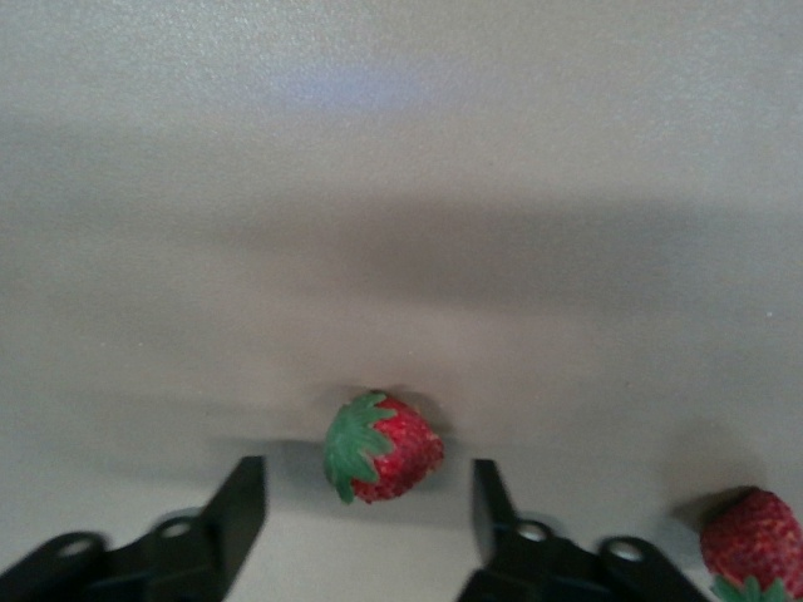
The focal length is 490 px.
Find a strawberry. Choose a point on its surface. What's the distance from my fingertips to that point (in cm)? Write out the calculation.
Where the fingertips would meet: at (372, 479), depth ≈ 16.4 cm
Strawberry: at (383, 448), depth ≈ 13.5 cm
Forward = object depth - fingertip depth = 13.5 - 16.4 = -2.9 cm
Right of the fingertips ≈ 0.5 cm
Down from the fingertips ≈ -1.9 cm
Total distance = √(forward² + right² + down²) = √((-2.9)² + 0.5² + (-1.9)²) = 3.5 cm
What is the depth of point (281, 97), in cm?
12.7
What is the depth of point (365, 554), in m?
0.178
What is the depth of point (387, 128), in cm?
12.9
